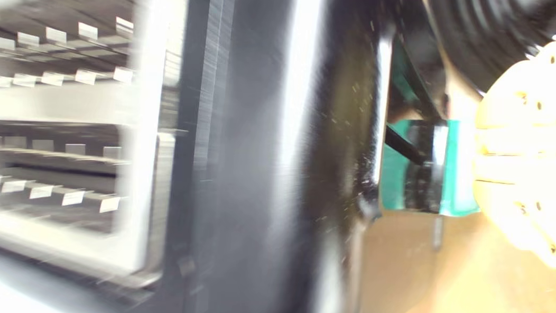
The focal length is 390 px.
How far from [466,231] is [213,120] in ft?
0.92

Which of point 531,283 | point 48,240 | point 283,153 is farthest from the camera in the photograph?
point 531,283

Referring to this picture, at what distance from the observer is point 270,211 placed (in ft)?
0.41

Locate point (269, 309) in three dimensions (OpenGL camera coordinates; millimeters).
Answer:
(-3, -50, -128)

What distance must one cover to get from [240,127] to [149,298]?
7.7 centimetres

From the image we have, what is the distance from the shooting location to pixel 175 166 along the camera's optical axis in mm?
148

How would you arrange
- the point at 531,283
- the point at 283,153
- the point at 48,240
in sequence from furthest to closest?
the point at 531,283 > the point at 48,240 > the point at 283,153

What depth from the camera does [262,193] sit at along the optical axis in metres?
0.13

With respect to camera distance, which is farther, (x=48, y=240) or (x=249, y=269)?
(x=48, y=240)

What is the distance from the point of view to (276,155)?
126mm

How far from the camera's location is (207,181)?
5.39 inches

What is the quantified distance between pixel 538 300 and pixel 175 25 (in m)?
0.33

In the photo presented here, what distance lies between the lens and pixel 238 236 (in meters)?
0.13

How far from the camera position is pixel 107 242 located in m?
0.16

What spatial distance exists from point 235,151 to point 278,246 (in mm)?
35

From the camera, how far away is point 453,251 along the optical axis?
0.34m

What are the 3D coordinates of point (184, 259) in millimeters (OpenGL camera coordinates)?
(-34, -38, -143)

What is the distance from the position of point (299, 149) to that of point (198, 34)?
61mm

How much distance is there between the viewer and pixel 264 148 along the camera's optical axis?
0.13m

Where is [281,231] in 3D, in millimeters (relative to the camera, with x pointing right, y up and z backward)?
(1, -24, -126)

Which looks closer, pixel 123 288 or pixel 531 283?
pixel 123 288
